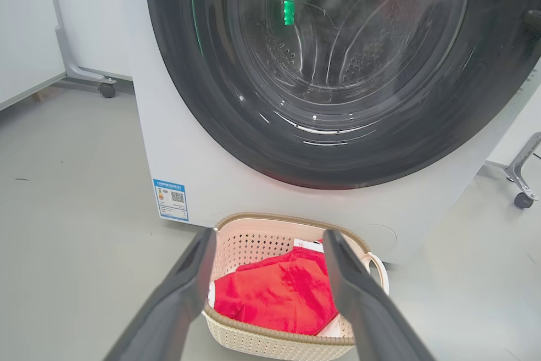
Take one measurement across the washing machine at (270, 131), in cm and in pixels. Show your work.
Physical size ~ 57.5 cm
Opposite edges: (142, 131), (505, 131)
Size in the image = 505 - 142 = 363 px
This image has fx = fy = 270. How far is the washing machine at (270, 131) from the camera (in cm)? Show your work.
Depth = focal length * physical size / size in the image = 270 * 57.5 / 363 = 42.8 cm
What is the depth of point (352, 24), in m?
0.358
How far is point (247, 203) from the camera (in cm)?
53.6
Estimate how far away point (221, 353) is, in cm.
44.4
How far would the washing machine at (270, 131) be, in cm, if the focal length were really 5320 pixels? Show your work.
Depth = focal length * physical size / size in the image = 5320 * 57.5 / 363 = 842.7 cm
